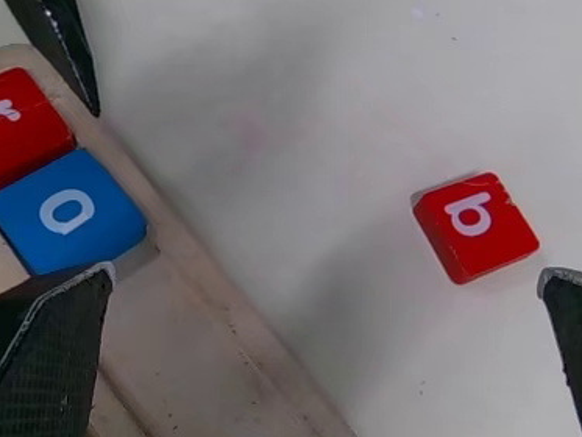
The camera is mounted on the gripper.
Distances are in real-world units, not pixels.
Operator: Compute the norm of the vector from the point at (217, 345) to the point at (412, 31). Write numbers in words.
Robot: Sixteen centimetres
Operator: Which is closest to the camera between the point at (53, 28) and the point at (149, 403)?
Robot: The point at (149, 403)
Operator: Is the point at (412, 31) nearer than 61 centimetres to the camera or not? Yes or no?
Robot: Yes
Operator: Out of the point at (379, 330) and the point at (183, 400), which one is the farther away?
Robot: The point at (379, 330)
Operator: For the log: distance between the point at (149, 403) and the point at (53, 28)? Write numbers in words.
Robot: Eleven centimetres
